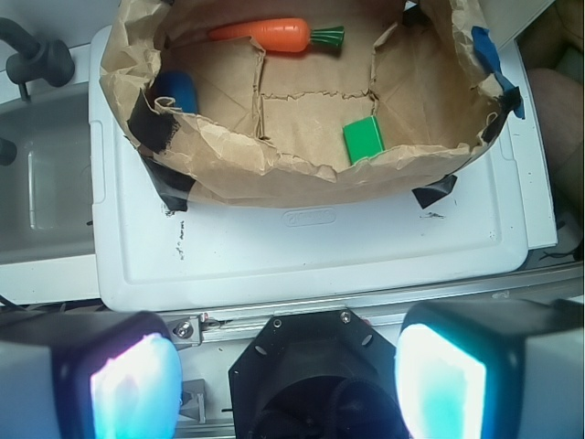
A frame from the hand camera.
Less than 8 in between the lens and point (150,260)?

no

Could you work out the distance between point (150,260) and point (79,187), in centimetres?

11.2 cm

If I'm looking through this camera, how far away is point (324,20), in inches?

11.1 in

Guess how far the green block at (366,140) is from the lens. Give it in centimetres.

26.1 cm

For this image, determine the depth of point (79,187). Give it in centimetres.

29.9 cm

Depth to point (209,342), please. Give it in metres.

0.270 m

